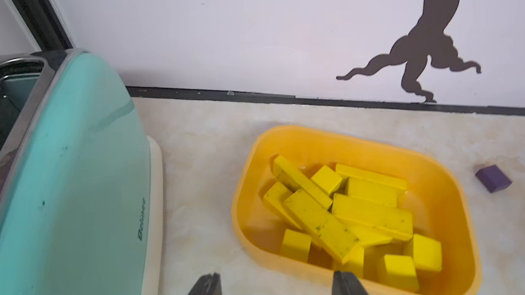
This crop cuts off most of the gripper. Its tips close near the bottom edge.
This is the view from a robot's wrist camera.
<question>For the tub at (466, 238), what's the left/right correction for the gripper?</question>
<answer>Right by 19.5 cm</answer>
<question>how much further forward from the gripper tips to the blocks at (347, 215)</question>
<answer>18.9 cm</answer>
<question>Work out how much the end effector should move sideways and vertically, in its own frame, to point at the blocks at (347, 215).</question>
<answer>Right by 8.5 cm and down by 14.1 cm</answer>
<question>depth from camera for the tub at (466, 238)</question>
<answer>28.6 cm</answer>
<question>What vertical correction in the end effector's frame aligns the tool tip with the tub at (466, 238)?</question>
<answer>Down by 13.3 cm</answer>
